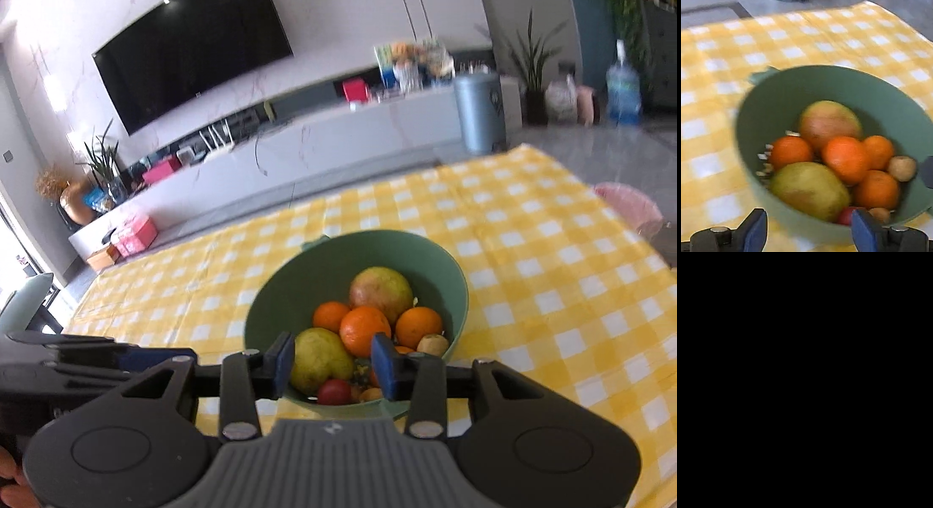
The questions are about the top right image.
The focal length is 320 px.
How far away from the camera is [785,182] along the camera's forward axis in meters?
0.264

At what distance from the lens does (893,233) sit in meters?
0.102

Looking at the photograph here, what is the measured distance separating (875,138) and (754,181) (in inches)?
6.07

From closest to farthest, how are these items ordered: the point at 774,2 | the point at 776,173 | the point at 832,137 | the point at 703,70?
the point at 776,173, the point at 832,137, the point at 703,70, the point at 774,2

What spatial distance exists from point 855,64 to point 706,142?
27.0 centimetres

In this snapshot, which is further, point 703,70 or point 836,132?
point 703,70

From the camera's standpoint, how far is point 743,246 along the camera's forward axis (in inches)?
3.97

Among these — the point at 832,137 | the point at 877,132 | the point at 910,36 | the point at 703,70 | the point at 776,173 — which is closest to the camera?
the point at 776,173

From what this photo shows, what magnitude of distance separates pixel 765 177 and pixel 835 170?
72 mm

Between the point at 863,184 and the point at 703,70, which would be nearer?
the point at 863,184

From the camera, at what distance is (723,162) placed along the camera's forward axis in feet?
1.079

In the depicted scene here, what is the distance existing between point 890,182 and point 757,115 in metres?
0.142

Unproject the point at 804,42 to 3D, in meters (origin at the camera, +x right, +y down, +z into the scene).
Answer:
(-0.005, -0.138, 0.524)

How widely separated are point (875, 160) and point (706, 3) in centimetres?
143.0

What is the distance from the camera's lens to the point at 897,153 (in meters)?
0.343

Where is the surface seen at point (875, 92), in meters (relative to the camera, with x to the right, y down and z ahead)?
(0.075, -0.037, 0.350)

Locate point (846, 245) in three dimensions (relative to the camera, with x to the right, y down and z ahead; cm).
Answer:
(3.7, 11.0, 28.2)

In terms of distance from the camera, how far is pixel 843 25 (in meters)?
0.594

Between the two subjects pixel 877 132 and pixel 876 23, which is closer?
pixel 877 132

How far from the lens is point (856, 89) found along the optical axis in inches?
13.98

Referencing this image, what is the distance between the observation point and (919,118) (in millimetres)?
319

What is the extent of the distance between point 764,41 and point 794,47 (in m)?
0.049

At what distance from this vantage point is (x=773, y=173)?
1.027ft
